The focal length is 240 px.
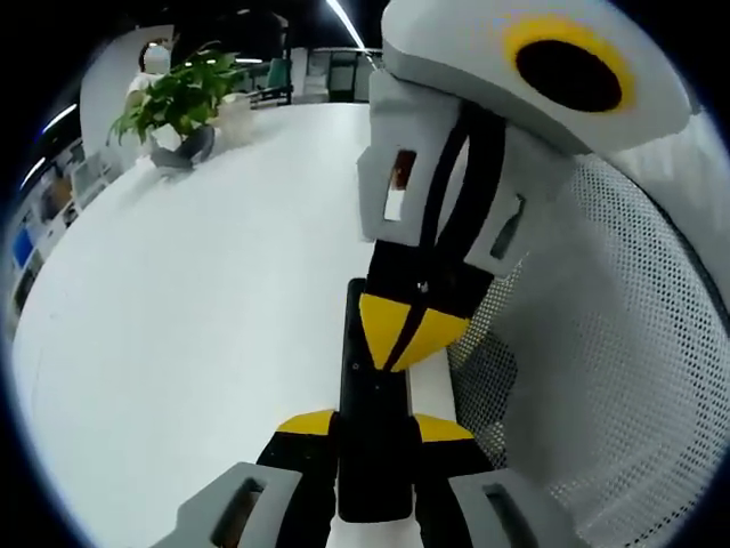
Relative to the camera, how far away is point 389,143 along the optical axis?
0.072 meters

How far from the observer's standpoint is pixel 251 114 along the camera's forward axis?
0.424m

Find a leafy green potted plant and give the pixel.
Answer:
(177, 109)

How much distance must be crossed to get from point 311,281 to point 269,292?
0.037 metres

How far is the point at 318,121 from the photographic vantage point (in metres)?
0.644

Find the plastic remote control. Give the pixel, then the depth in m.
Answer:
[373, 434], 0.101 m

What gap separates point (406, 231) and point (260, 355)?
0.421 feet

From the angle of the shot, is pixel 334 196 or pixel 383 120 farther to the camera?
pixel 334 196

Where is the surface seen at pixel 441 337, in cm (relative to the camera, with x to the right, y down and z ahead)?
(3.1, 2.1, 11.1)

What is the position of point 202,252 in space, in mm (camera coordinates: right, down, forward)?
(-186, -43, 206)

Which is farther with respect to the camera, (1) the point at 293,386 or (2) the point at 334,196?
(2) the point at 334,196

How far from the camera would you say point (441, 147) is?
0.232ft

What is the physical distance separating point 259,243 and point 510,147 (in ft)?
0.748

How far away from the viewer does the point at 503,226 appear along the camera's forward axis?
0.088 meters

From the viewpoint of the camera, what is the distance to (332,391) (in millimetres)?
141

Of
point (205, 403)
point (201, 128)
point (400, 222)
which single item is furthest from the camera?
point (201, 128)

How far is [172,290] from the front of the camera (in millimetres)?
171

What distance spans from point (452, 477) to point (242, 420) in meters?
0.126

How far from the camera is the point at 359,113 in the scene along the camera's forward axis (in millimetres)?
796
